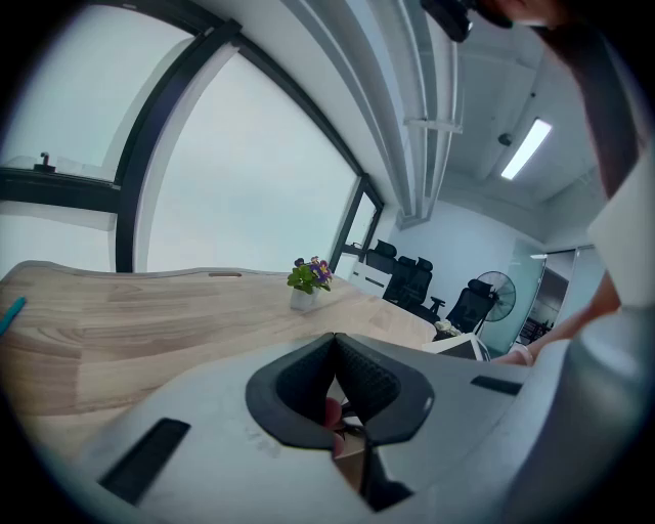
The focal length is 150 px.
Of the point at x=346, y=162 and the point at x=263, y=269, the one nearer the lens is the point at x=263, y=269.
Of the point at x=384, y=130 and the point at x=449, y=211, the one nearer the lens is the point at x=384, y=130.
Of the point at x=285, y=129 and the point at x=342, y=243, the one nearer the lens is the point at x=285, y=129.
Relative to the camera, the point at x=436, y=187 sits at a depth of 5.2 ft.
